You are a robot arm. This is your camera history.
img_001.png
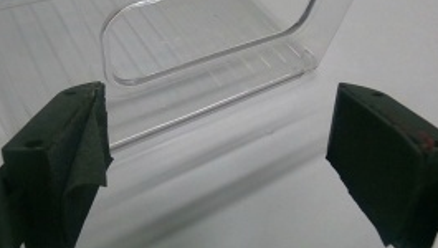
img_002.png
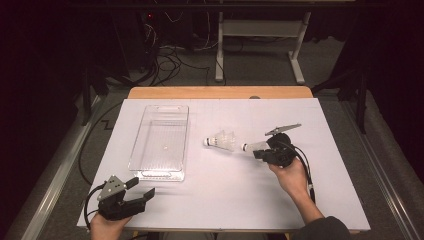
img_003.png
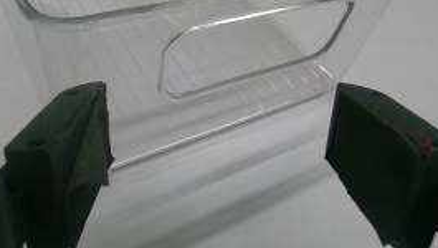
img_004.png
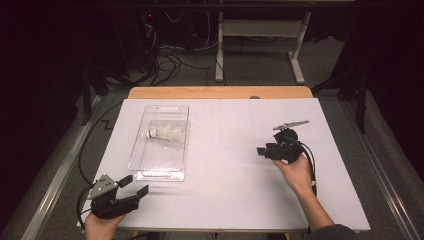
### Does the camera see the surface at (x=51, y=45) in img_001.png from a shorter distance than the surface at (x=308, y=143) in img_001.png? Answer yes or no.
Yes.

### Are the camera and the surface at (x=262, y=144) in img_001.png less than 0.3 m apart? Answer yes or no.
Yes.

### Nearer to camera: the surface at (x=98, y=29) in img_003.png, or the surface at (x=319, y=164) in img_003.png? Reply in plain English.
Going with the surface at (x=98, y=29) in img_003.png.

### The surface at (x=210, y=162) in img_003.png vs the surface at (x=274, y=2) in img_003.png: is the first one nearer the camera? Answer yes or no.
No.

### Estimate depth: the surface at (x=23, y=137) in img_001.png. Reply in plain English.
The depth is 0.073 m.

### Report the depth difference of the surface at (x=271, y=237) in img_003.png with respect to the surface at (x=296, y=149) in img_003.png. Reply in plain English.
I'd say -0.033 m.

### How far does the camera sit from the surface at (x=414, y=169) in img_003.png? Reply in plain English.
Maybe 0.078 m.

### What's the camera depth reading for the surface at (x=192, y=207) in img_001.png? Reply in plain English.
The depth is 0.141 m.

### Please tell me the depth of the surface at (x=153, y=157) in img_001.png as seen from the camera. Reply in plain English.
That's 0.151 m.

